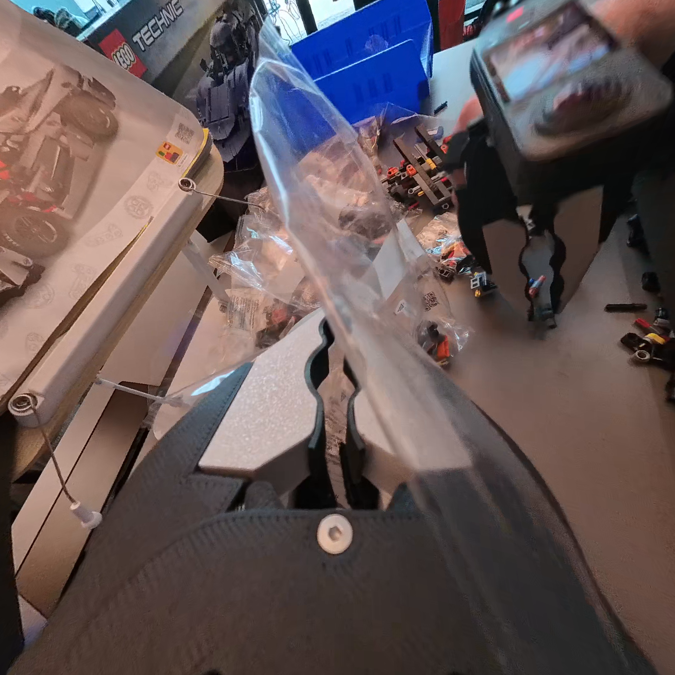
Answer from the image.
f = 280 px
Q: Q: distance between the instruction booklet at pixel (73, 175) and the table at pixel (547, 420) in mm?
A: Roughly 405 mm
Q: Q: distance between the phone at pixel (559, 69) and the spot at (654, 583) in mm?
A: Roughly 270 mm
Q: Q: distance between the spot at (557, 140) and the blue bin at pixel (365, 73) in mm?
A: Roughly 453 mm
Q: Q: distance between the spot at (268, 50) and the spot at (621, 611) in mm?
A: Roughly 336 mm
